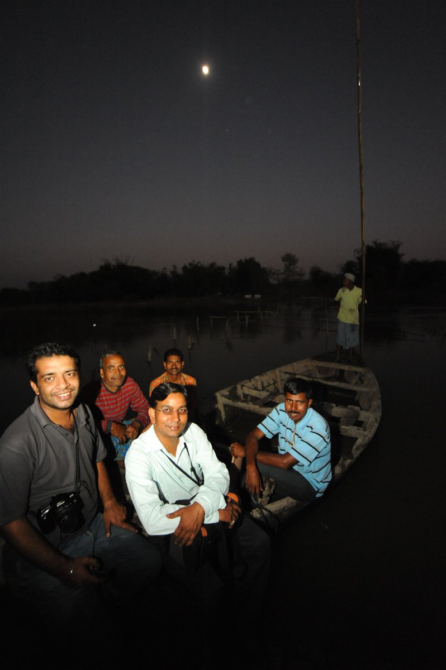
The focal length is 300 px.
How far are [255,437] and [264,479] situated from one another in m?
0.50

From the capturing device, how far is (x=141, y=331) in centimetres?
2598

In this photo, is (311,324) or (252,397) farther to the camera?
(311,324)

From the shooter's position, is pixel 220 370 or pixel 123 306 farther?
pixel 123 306

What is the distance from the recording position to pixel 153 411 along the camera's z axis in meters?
2.27

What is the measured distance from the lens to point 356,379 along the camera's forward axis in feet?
25.6

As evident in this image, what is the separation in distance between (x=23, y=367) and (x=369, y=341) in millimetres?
18417

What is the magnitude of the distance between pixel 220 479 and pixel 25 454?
1.36m

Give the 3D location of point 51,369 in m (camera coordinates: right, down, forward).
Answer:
(-1.20, 0.24, 2.09)

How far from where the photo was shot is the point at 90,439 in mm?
2375

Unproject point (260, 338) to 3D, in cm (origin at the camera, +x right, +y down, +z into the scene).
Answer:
(263, 22, 2116)

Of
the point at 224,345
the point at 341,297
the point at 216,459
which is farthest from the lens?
the point at 224,345

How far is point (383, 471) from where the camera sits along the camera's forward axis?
5.27 metres

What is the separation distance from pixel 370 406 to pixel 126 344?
17054 mm

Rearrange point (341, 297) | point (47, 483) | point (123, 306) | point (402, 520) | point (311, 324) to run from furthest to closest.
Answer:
point (123, 306)
point (311, 324)
point (341, 297)
point (402, 520)
point (47, 483)

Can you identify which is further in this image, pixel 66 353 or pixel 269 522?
pixel 269 522

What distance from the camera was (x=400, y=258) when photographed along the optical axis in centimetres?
4953

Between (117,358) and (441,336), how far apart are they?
64.6ft

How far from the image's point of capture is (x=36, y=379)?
7.00 feet

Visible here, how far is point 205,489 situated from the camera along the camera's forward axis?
2.20m

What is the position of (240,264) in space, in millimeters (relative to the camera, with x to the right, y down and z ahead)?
(3700, -15347, 64938)

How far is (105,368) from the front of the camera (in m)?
3.90

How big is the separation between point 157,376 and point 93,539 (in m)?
11.5
